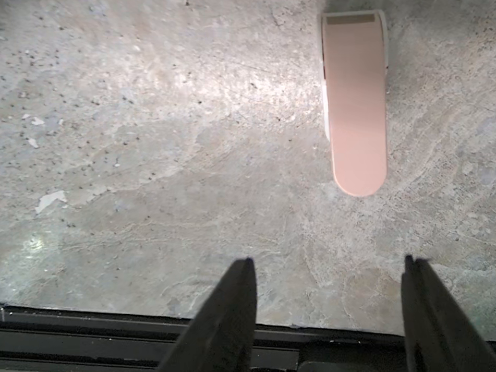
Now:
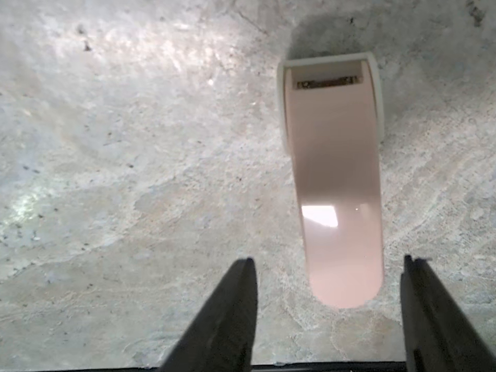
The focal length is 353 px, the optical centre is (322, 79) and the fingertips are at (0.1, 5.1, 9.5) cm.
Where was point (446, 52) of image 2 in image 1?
[435, 19]
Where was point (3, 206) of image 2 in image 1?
[100, 132]
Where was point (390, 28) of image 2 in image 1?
out of view
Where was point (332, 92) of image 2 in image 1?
[354, 28]
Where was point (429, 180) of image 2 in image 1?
[426, 131]
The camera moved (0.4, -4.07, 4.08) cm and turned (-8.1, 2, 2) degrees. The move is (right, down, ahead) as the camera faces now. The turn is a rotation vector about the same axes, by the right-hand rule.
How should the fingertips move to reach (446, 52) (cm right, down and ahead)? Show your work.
Match in image 1: (435, 19)
Lens distortion: small
Without the rotation = (435, 19) rotated by (8.1, -2, -2) degrees = (422, -37)
Parallax in y = -37 - 52 = -89 px
Pixels from centre = -37 - 79 = -116 px
Depth = (focal length * move down - pixels from centre * move ahead) / parallax = (353 * (-4.07) - (-116) * 4.08) / (-89) = (-1436.71 - (-473.28)) / (-89) = -963.43 / (-89) = 10.8 cm
Right of the camera = (x - centre x) * depth / focal length = (446 - 322) * 10.8 / 353 = 3.8 cm
Down from the camera = (y - centre y) * depth / focal length = (52 - 79) * 10.8 / 353 = -0.8 cm
From the fingertips = (right, down, depth) - fingertips = (3.8, -0.8, 10.8) - (0.1, 5.1, 9.5) = (3.7, -5.9, 1.3) cm
Would the fingertips close on that exact spot? no
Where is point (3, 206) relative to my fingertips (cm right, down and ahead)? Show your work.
Match in image 1: (100, 132)
Lens distortion: small
Without the rotation = (100, 132) rotated by (8.1, -2, -2) degrees = (87, 90)
Parallax in y = 90 - 206 = -116 px
Pixels from centre = 90 - 79 = 11 px
Depth = (focal length * move down - pixels from centre * move ahead) / parallax = (353 * (-4.07) - 11 * 4.08) / (-116) = (-1436.71 - 44.88) / (-116) = -1481.59 / (-116) = 12.8 cm
Right of the camera ~ -11.6 cm
Down from the camera ~ 4.3 cm
From the fingertips = (right, down, depth) - fingertips = (-11.6, 4.3, 12.8) - (0.1, 5.1, 9.5) = (-11.7, -0.8, 3.3) cm
Would the fingertips close on that exact spot? no
